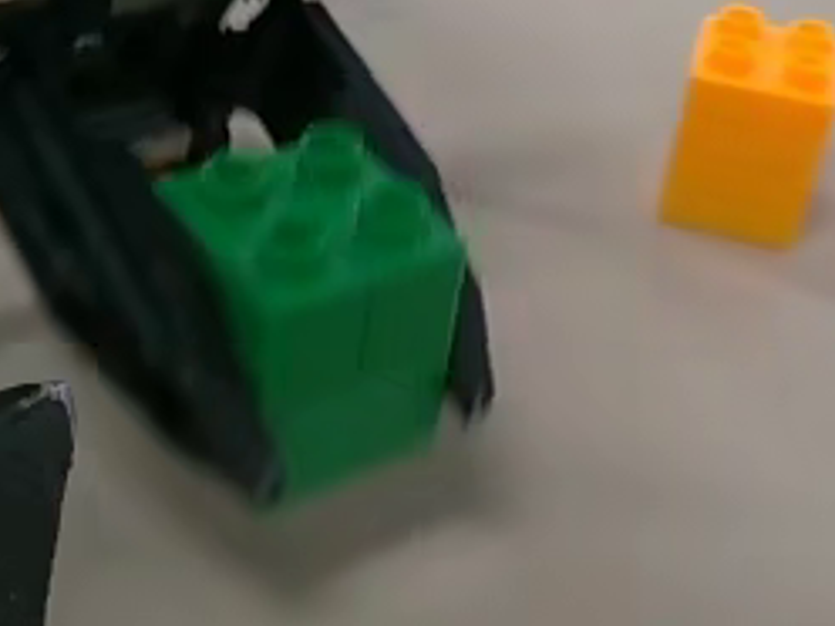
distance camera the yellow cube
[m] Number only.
0.266
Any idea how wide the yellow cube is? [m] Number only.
0.029
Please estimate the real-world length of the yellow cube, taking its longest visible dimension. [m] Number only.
0.046
